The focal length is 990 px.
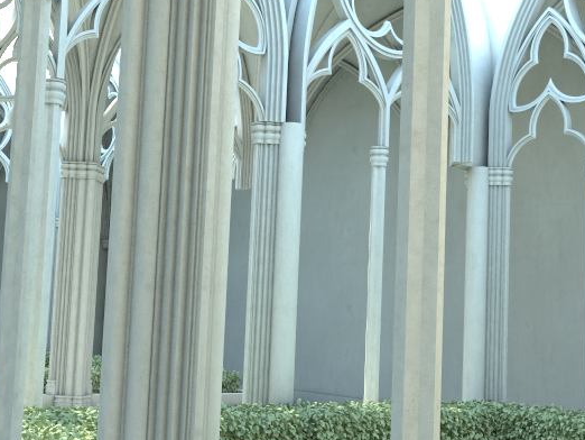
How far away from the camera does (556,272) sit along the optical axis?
18009mm

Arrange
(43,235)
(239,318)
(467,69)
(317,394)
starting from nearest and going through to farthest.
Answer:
1. (43,235)
2. (467,69)
3. (317,394)
4. (239,318)

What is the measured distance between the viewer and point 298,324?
75.3 ft

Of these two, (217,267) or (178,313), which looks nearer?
(178,313)

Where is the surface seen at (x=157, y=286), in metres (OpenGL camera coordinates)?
(-0.64, -0.32, -4.69)

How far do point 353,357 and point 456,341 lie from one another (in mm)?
2816

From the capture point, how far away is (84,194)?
582 inches

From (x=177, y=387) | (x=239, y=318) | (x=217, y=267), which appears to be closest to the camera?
(x=177, y=387)

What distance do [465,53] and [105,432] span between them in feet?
33.1

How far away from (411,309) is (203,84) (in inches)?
68.6

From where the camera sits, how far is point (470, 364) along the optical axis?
13.6m

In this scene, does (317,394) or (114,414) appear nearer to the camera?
(114,414)

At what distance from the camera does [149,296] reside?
468 centimetres

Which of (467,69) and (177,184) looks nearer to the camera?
(177,184)

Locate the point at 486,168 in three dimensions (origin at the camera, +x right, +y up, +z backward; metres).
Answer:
(2.66, 0.70, -13.89)

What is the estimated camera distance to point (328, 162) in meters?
22.7

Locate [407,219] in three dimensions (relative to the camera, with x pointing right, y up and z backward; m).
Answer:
(0.41, 0.00, -3.63)

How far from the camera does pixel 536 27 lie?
13726 mm

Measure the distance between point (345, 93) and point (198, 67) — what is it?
17967mm

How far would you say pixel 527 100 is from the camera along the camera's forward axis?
18847 millimetres

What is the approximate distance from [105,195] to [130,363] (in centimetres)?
2553

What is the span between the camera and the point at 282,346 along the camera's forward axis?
36.3 feet

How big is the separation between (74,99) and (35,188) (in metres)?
9.03
